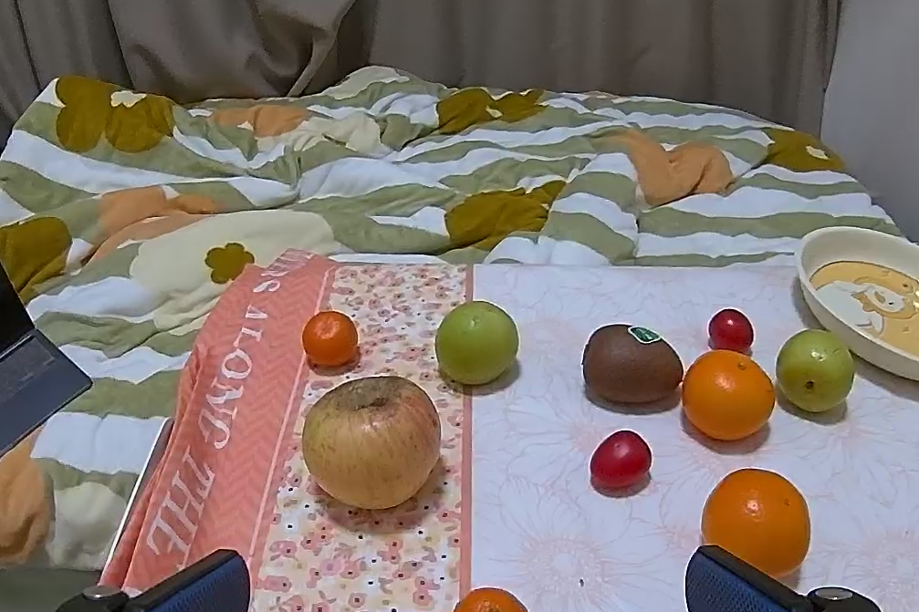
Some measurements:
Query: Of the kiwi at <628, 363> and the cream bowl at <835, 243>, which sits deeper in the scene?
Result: cream bowl
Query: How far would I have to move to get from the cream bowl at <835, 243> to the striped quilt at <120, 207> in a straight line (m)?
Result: 0.957
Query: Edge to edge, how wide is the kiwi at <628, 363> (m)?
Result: 0.061
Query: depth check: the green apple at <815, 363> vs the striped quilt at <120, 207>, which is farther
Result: striped quilt
